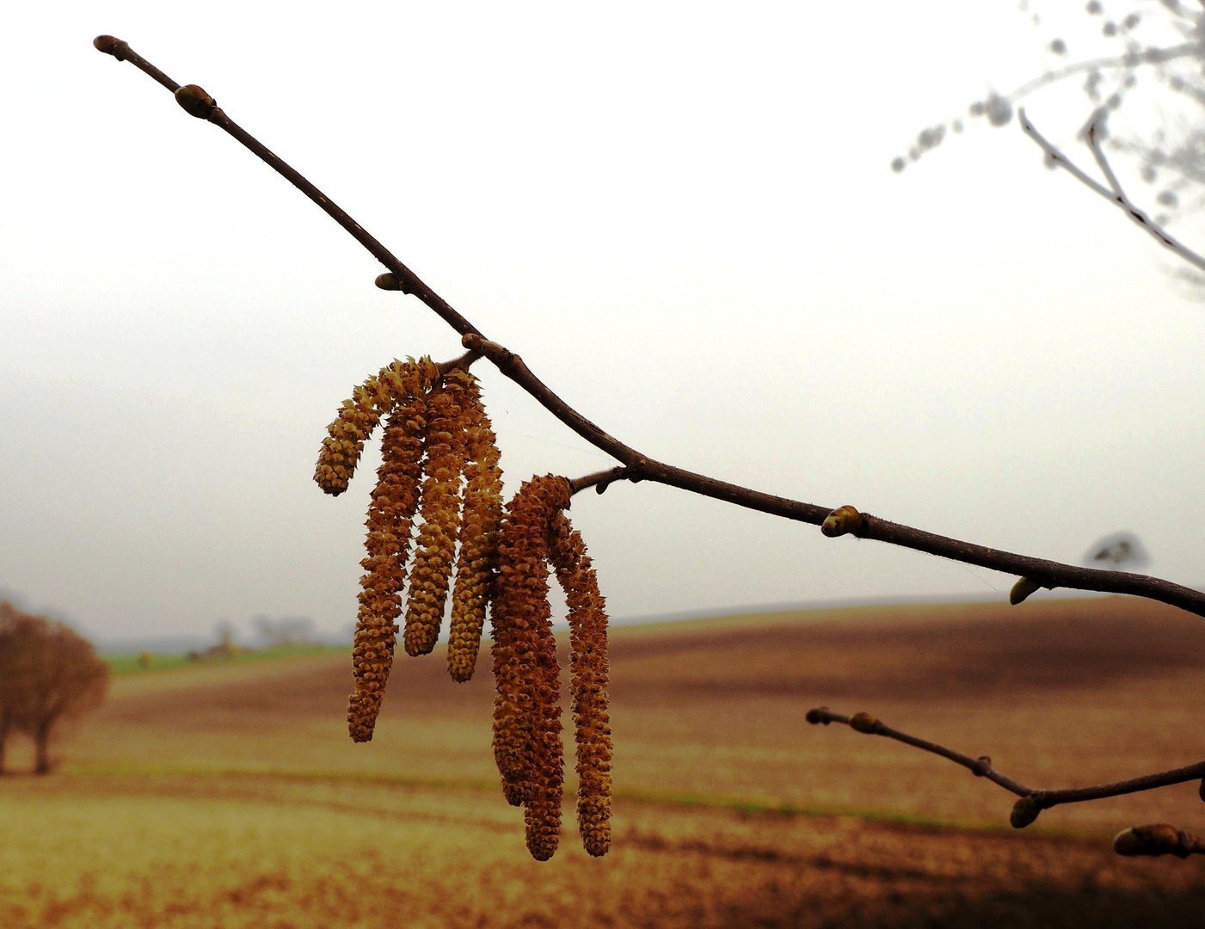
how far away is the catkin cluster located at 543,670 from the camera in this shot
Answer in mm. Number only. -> 201
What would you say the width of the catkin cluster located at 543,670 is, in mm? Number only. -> 16
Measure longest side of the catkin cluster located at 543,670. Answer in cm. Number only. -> 5.4
